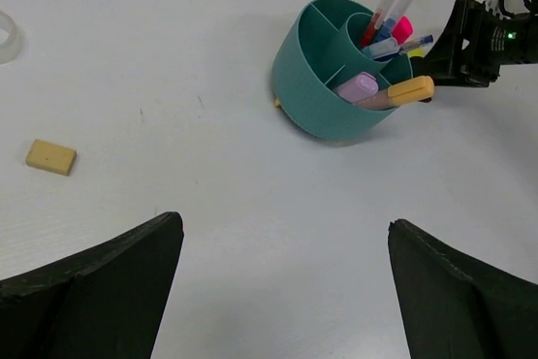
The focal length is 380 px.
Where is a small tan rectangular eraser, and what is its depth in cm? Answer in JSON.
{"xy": [47, 156], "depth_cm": 32.1}
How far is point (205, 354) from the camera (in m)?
0.331
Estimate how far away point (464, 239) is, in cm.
51.6
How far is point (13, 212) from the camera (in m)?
0.307
